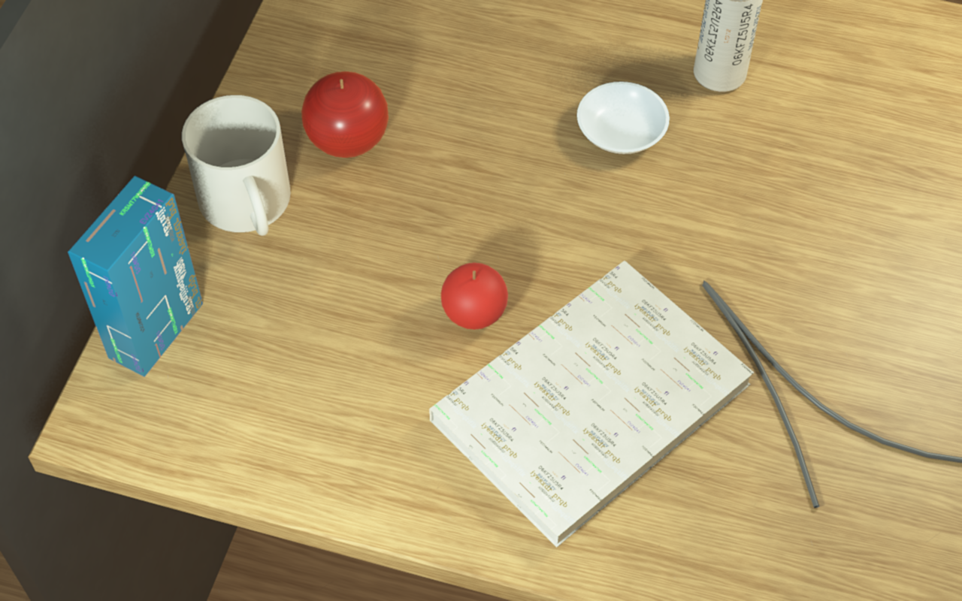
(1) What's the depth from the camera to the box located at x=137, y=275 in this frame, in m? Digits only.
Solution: 1.26
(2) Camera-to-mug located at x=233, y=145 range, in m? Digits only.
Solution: 1.46
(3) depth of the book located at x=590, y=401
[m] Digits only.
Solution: 1.31
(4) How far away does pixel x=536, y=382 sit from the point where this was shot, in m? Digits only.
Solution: 1.32
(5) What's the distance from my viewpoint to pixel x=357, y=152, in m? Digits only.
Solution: 1.46
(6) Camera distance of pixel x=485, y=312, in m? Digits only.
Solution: 1.34
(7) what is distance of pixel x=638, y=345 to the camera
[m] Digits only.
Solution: 1.34
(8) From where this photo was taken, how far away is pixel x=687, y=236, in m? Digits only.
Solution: 1.43
